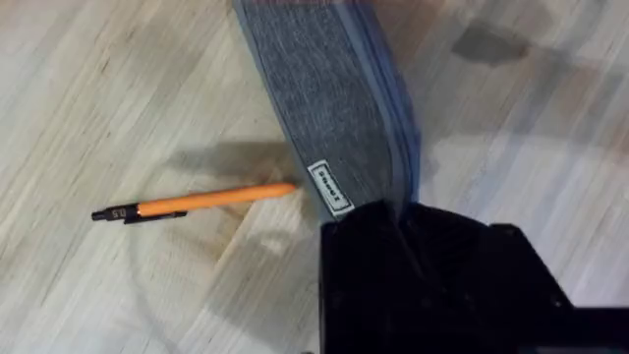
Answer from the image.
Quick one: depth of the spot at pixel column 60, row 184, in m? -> Looks like 0.260 metres.
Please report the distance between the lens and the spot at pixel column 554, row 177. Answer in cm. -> Roughly 29.0 centimetres from the viewpoint.
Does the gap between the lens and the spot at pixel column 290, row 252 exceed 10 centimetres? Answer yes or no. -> Yes
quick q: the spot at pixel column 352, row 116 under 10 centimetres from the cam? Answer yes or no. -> No
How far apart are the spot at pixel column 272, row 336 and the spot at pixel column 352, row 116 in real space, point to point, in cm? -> Straight line: 17.5 centimetres.
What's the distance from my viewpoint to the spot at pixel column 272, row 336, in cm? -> Estimated at 26.9 centimetres.
